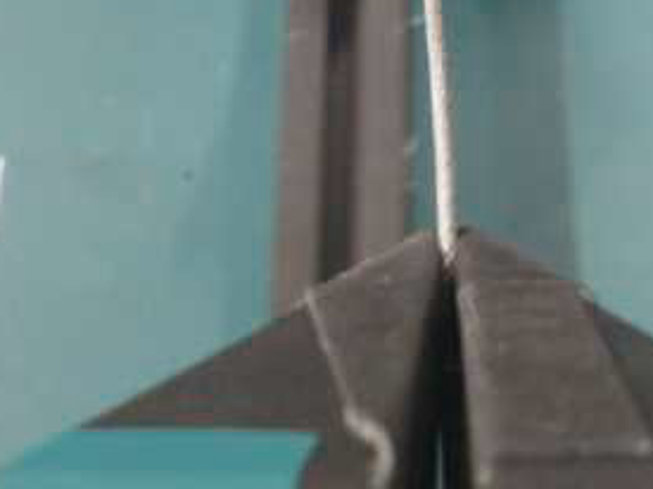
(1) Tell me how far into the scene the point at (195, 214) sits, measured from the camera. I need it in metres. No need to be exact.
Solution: 0.27
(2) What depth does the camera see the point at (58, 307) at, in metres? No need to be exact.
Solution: 0.26
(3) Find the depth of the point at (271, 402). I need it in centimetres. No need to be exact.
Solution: 10
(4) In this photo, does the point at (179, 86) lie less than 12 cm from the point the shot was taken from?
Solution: No.
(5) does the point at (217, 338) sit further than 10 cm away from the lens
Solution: Yes.
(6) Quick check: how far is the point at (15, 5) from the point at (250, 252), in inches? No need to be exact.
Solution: 3
